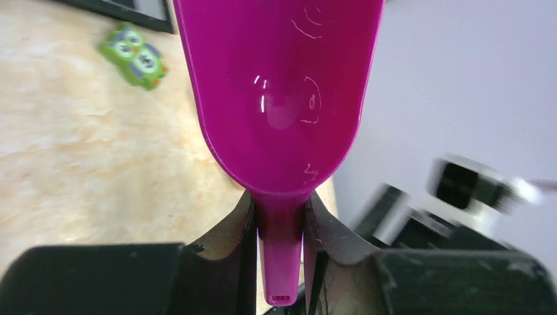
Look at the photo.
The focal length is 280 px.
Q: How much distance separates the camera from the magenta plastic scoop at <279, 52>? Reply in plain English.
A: Looks like 8.6 cm.
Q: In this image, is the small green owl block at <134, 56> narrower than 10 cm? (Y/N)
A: Y
